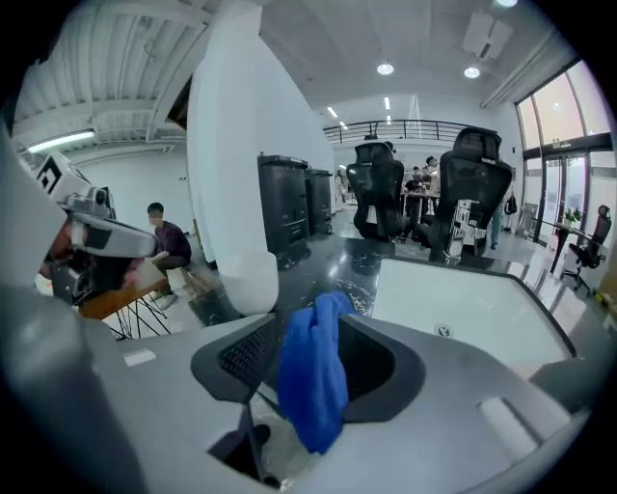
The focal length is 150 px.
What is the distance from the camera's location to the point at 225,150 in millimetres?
531

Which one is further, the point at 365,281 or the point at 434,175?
the point at 434,175

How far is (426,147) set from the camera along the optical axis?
352.1 centimetres

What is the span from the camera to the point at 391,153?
89.5cm

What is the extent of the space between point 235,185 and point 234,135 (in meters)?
0.246

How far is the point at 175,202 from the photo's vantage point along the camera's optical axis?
107.83 inches

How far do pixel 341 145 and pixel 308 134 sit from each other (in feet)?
9.562

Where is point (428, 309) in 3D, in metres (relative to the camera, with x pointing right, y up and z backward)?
(0.203, -0.109, -0.192)

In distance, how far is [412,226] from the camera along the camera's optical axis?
104.7cm

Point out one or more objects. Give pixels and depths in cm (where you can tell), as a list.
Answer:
- blue cloth [313, 386]
- mug [251, 286]: 17.0 cm

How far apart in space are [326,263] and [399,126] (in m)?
6.565

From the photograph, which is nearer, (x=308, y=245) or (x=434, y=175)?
(x=308, y=245)

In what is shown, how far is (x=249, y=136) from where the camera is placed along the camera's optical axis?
612 mm

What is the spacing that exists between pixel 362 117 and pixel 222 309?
22.168 feet

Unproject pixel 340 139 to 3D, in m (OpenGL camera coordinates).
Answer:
(1.195, 3.864, -4.597)

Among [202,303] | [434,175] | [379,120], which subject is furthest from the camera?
[379,120]

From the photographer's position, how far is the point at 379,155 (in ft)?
3.029

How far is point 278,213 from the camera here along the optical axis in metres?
1.103
